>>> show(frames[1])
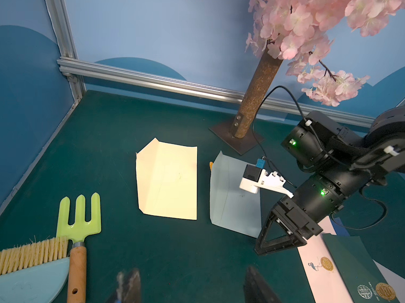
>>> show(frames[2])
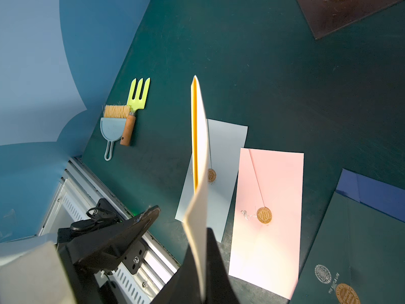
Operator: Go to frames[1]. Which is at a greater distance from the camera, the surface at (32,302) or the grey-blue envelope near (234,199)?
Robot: The grey-blue envelope near (234,199) is the farther one.
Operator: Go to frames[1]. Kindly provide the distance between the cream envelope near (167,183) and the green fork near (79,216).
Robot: Looks like 18.0 cm.
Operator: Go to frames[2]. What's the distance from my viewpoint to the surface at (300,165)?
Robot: 30.7 cm.
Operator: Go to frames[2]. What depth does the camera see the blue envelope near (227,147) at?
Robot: It's about 36.2 cm away.
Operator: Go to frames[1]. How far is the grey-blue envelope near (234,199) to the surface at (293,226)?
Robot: ~17.2 cm
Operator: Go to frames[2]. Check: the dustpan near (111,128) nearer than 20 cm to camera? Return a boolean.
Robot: false
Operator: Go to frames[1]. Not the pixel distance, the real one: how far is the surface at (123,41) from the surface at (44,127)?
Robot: Estimated: 30.7 cm.
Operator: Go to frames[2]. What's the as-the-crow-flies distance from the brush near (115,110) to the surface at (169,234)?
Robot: Straight line: 36.9 cm.
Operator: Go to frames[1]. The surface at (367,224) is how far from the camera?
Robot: 46.5 cm.
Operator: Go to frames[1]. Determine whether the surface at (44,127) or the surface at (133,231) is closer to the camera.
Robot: That's the surface at (133,231).
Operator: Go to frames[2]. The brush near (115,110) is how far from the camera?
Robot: I'd say 50.7 cm.
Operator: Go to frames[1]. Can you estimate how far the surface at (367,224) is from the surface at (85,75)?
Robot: About 85.1 cm, straight-line.
